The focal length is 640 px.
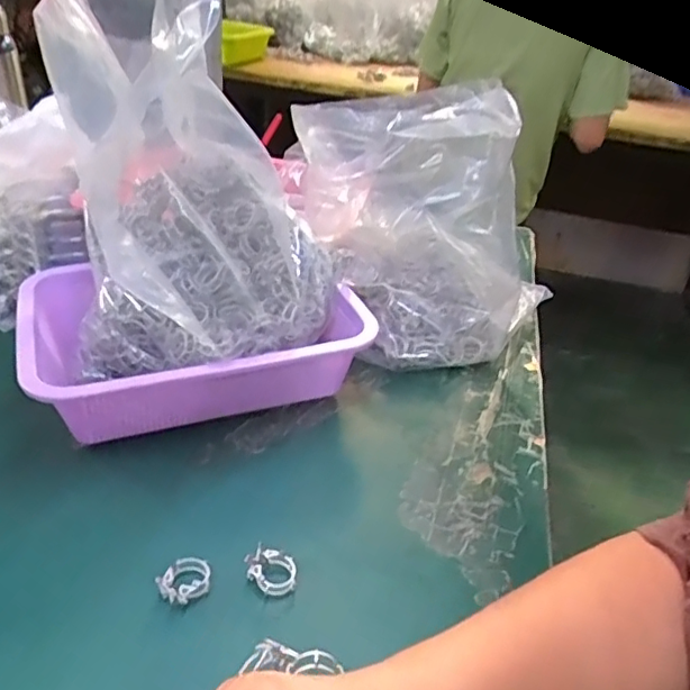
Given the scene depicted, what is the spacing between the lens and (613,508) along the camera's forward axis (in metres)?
1.48

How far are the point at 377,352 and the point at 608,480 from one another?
1.17 meters

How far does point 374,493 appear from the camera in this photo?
45.5 centimetres

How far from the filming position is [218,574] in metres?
0.39

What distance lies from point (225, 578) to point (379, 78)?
1.32 m

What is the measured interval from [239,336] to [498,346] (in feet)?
0.88

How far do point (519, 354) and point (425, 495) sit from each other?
22.5 centimetres

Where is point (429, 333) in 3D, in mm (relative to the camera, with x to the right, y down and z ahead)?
(79, -11, 593)

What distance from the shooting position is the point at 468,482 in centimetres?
47.7

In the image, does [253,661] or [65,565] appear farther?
[65,565]

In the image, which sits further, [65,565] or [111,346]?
[111,346]

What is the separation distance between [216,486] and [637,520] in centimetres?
133.9

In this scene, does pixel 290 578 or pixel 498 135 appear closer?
pixel 290 578

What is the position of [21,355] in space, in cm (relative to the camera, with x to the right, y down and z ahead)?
(-22.5, 0.7, 44.6)

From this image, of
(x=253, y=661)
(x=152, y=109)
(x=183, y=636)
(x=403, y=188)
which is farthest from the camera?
(x=403, y=188)

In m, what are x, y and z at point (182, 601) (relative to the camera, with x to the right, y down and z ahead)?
(-0.094, 0.149, 0.371)

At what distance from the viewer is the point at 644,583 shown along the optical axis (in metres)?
0.32

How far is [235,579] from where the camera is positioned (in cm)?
38.9

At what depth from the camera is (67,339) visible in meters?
0.55

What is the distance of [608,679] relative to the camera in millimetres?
287

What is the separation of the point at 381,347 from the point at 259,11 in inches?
56.14

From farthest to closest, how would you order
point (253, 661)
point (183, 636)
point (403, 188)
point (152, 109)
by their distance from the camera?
point (403, 188) > point (152, 109) > point (183, 636) > point (253, 661)

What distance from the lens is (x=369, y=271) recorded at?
585 millimetres
